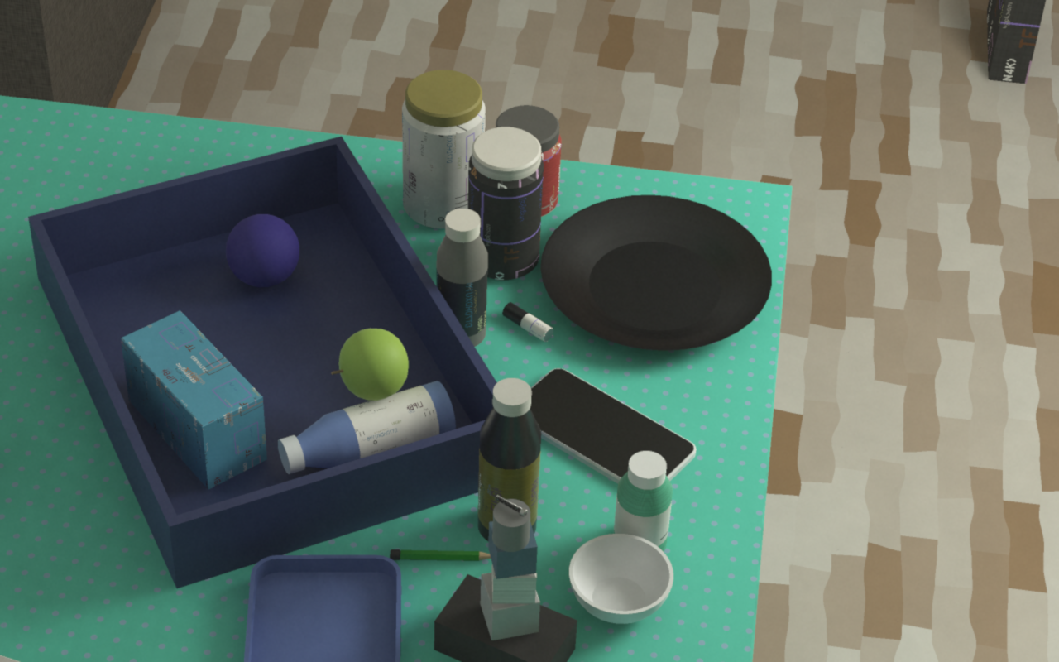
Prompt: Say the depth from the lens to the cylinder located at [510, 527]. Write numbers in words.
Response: one hundred sixty-three centimetres

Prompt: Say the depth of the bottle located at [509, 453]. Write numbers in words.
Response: one hundred seventy-five centimetres

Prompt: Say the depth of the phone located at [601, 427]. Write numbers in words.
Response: one hundred ninety-two centimetres

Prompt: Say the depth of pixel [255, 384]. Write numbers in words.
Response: one hundred ninety-five centimetres

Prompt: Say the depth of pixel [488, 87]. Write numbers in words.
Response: three hundred forty-three centimetres

